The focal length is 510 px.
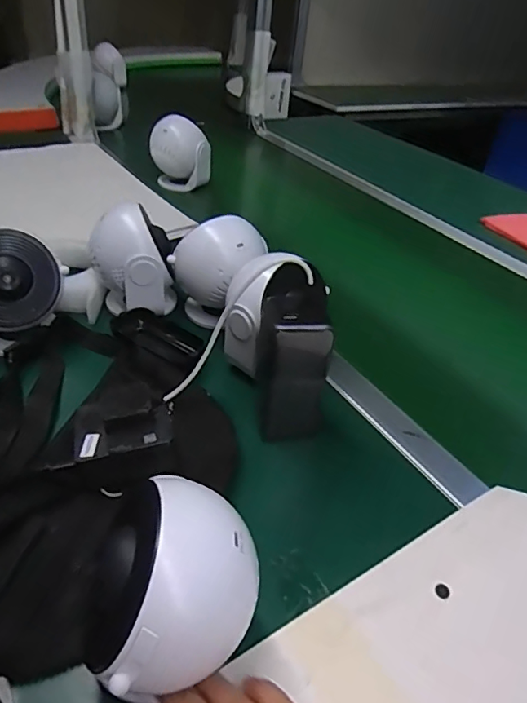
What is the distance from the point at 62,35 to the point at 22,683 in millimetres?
1126

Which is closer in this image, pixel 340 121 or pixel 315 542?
pixel 315 542

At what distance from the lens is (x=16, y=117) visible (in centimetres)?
118.4

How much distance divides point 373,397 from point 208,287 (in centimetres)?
21.3

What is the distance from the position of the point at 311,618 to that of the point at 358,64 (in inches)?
88.71

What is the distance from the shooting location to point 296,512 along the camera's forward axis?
487mm

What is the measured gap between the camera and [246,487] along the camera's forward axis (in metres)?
0.484

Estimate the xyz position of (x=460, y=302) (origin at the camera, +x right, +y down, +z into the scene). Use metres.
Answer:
(0.454, -0.112, 1.174)

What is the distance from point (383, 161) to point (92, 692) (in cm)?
123.7

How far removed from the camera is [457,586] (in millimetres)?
378

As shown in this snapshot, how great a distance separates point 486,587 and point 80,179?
1120 mm

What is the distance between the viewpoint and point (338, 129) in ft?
4.407

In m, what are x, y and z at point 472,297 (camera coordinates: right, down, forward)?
(0.476, -0.123, 1.158)

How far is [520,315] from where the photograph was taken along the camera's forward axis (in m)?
1.131

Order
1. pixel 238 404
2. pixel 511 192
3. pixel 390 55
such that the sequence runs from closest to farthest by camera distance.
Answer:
pixel 238 404 < pixel 511 192 < pixel 390 55

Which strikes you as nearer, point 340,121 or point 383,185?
point 383,185

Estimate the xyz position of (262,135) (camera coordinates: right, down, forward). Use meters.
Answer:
(-0.003, -0.573, 1.353)

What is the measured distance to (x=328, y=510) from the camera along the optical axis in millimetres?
487

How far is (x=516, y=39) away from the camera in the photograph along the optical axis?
2.208m

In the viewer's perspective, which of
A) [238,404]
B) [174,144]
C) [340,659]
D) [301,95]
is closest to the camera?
[340,659]

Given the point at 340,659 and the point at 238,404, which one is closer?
the point at 340,659

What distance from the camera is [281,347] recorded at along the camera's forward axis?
1.345 feet

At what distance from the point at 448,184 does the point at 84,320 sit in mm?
919
